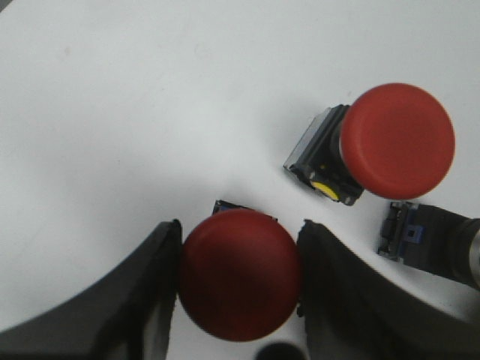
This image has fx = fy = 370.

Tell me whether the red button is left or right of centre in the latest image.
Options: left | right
right

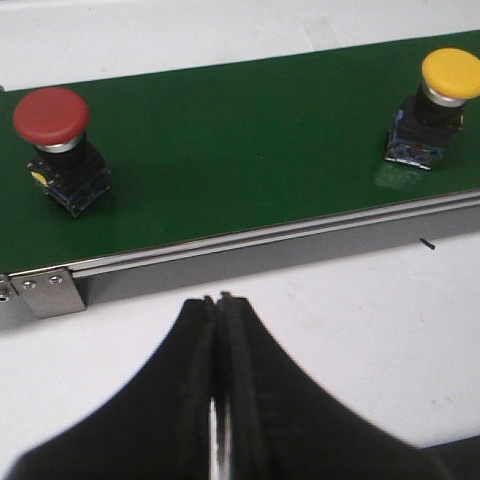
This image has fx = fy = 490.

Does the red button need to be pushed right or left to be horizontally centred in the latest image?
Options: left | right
right

